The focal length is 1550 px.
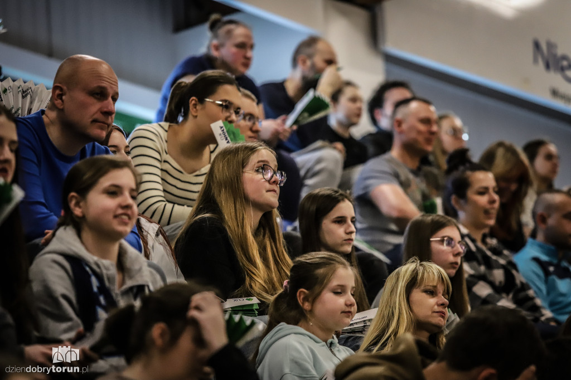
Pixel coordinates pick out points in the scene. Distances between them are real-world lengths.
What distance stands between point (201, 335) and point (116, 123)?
115 inches

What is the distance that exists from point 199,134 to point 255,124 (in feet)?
2.34

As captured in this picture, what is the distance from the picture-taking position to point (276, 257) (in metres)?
5.67

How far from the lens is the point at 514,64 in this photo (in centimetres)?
1440

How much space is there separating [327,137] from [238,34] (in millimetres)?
1082

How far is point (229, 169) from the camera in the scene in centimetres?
559

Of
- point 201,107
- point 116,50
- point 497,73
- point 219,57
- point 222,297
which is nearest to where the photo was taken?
point 222,297

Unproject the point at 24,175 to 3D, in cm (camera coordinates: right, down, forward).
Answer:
(-77, -4, 459)

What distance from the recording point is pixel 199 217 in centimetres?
525

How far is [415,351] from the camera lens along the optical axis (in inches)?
149

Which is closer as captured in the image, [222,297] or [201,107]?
[222,297]

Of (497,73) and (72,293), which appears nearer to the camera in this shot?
(72,293)

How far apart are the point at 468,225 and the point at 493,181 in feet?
0.95

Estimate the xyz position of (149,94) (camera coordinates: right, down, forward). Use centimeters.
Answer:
(-106, -75, 1207)

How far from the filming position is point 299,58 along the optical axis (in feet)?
32.8

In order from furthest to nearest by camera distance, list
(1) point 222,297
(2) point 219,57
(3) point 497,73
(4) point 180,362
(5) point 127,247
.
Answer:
(3) point 497,73 > (2) point 219,57 > (1) point 222,297 > (5) point 127,247 > (4) point 180,362

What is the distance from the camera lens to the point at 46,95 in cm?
547

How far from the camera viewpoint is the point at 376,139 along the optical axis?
32.7ft

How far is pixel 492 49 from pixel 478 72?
373 mm

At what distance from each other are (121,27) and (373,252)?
5.10 meters

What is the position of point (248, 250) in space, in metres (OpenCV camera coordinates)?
(-0.13, 0.21, 5.41)

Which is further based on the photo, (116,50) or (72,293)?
(116,50)

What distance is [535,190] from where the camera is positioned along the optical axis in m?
11.3
